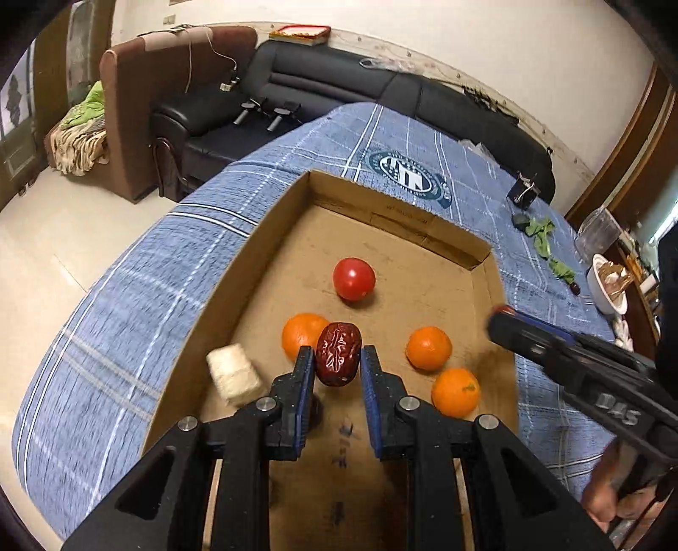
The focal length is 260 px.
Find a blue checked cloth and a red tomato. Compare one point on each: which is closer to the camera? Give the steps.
Blue checked cloth: at (118, 362), depth ≈ 11.5 cm
Red tomato: at (354, 278), depth ≈ 17.7 cm
Comparison: 11.5 < 17.7
Closer: blue checked cloth
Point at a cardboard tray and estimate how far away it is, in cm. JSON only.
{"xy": [337, 498], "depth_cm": 11.3}
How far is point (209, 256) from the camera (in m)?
0.178
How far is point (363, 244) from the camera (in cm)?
23.5
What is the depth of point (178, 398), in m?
0.105
